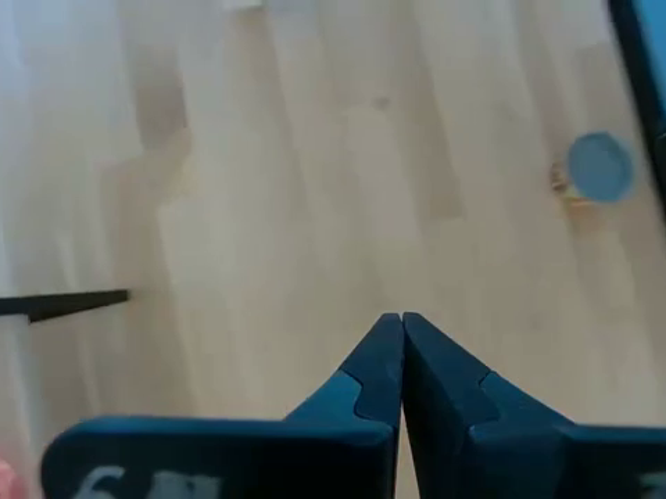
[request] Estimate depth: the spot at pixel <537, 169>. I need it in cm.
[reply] 42.2
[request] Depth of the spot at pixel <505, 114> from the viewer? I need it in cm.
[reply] 42.7
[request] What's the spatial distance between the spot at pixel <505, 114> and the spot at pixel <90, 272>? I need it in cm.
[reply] 42.1
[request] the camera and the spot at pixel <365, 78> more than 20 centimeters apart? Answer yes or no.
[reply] yes
